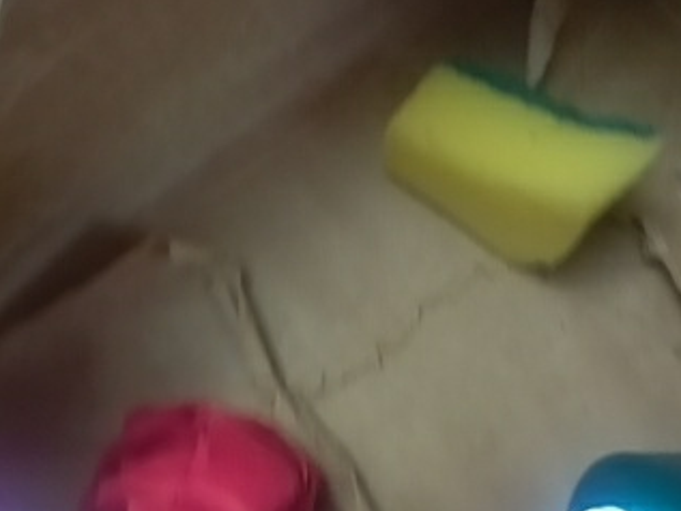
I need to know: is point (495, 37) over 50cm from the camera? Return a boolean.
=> False
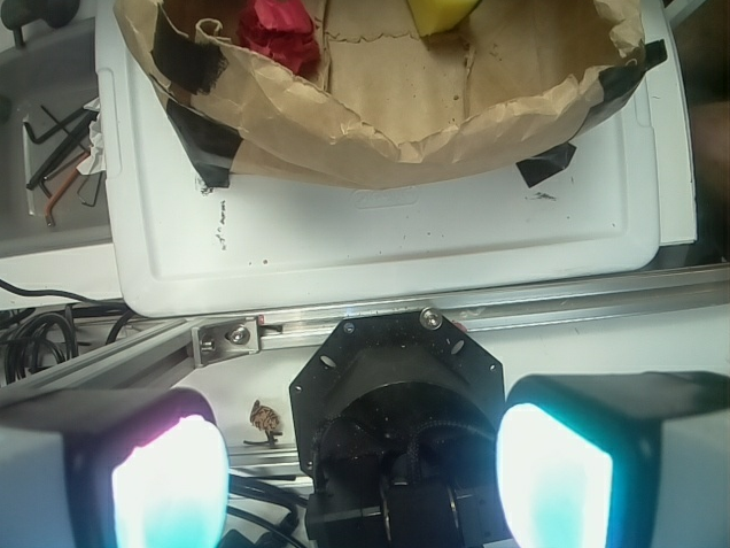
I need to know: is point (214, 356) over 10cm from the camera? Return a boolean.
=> True
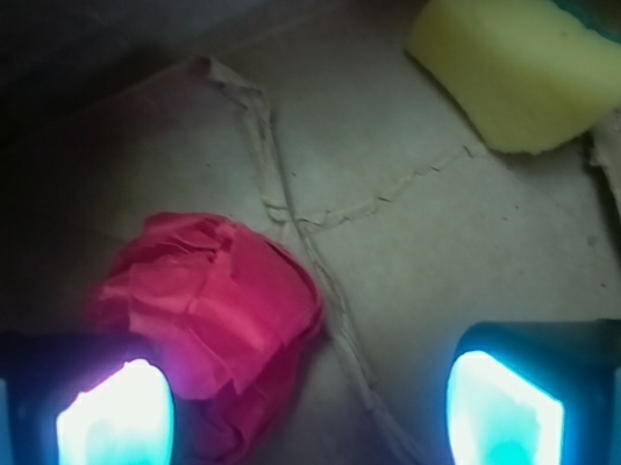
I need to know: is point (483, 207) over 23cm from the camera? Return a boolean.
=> False
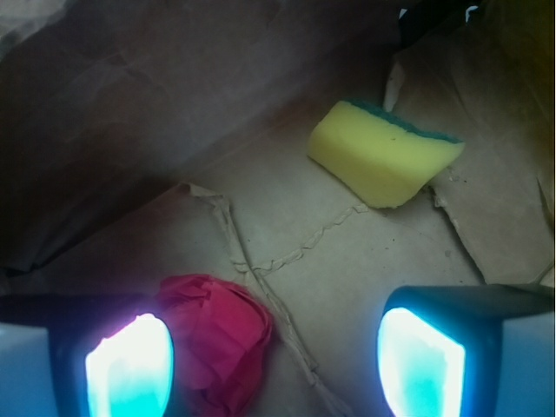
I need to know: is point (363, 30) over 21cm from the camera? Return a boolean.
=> False
